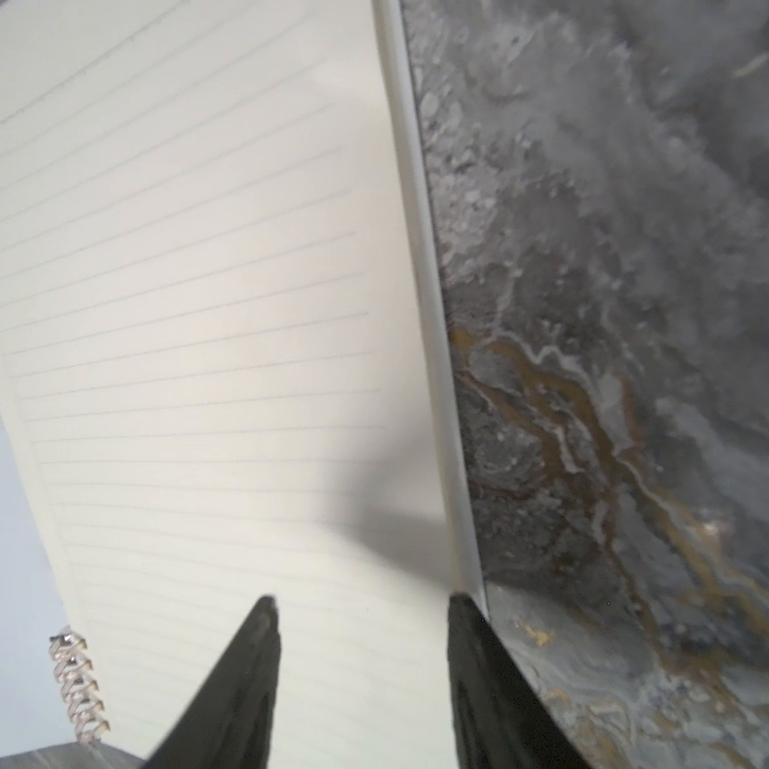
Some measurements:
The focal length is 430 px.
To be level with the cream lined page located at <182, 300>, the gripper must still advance six centimetres.
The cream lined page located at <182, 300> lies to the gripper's left.
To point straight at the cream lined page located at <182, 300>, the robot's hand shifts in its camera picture up.
